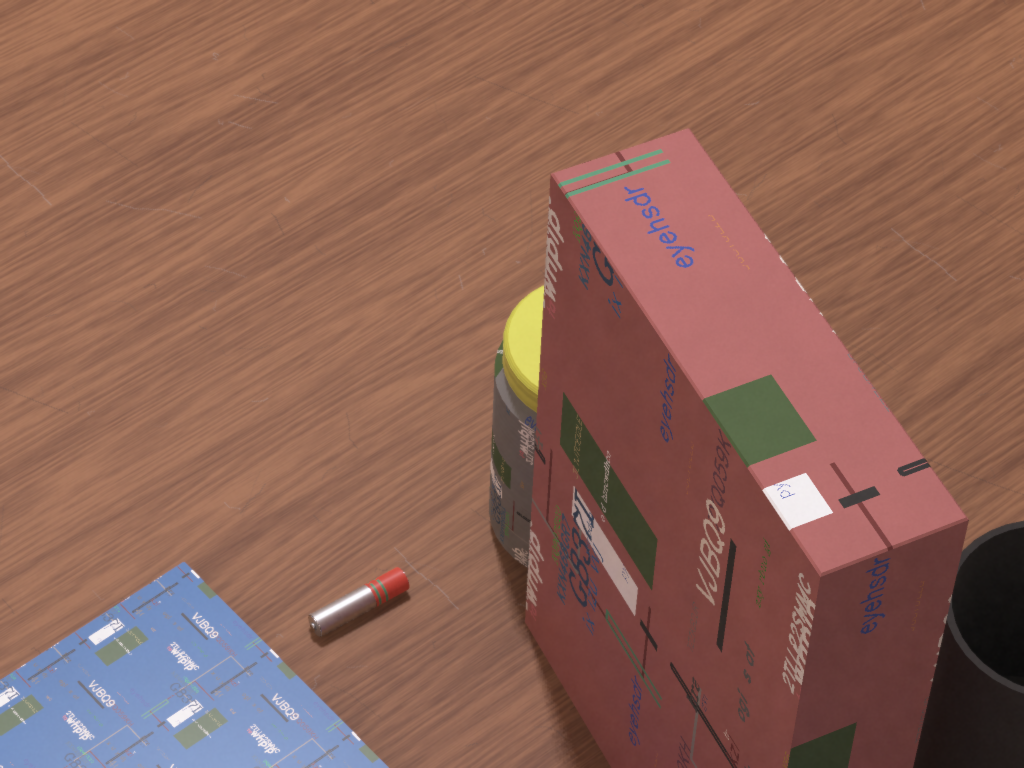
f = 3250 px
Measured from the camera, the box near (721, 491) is 3.6 feet away.
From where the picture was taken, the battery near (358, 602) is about 4.4 feet away.
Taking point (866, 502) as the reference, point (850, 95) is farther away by 1.6 feet.
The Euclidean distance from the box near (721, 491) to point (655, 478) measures 0.2 feet.
